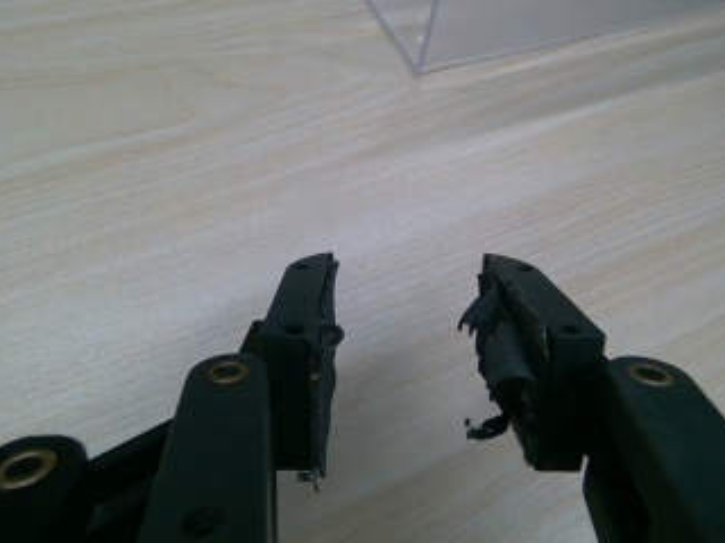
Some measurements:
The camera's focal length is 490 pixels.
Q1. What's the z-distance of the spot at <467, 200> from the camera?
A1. About 160 millimeters.

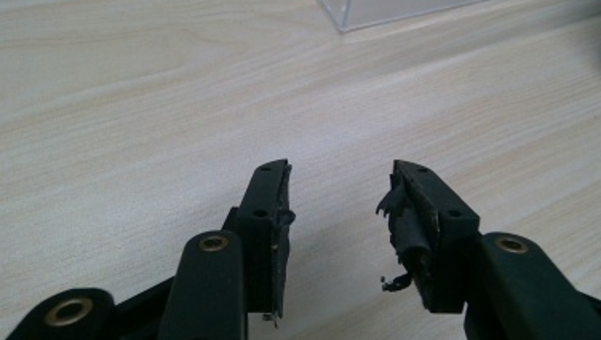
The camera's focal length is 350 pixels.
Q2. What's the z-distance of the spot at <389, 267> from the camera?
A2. About 127 millimeters.

